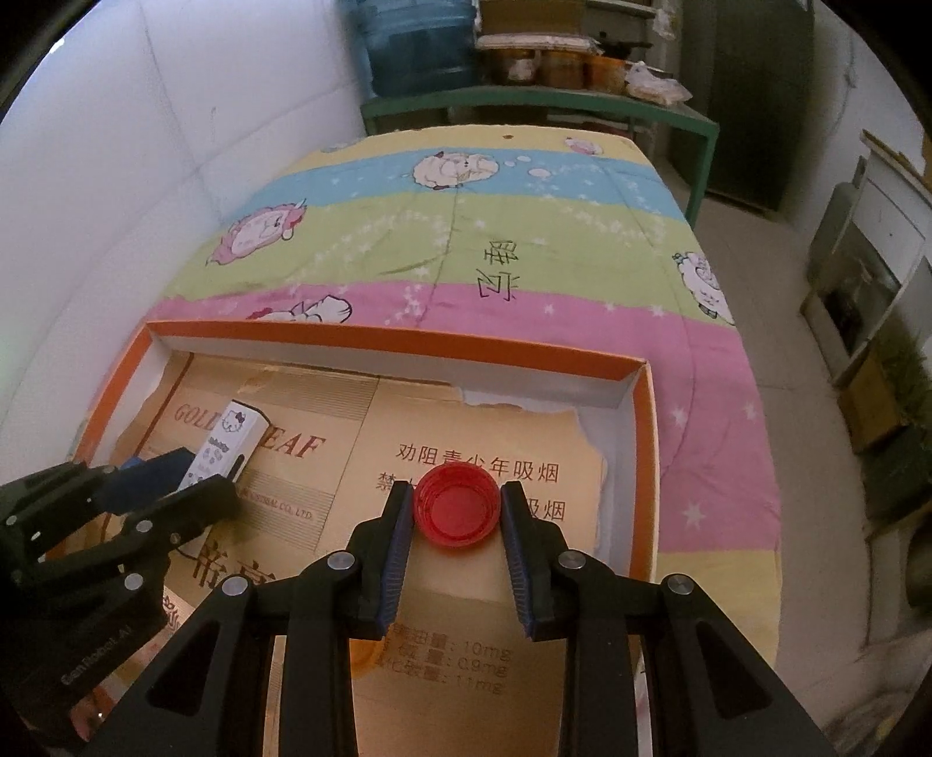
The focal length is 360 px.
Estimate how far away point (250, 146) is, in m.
0.349
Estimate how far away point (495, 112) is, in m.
1.068
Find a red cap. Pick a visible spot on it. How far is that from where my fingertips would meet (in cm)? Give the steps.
Where the fingertips would meet: at (462, 497), depth ≈ 12.9 cm
Red cap: at (458, 500), depth ≈ 12.0 cm
Ahead = object depth − fingertip depth = 12.0 − 12.9 = -0.9 cm
Right of the fingertips ≈ -0.1 cm
Down from the fingertips ≈ -0.2 cm
Straight-line distance = √(ahead² + right² + down²) = √((-0.9)² + (-0.1)² + (-0.2)²) = 0.9 cm
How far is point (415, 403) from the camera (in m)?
0.154
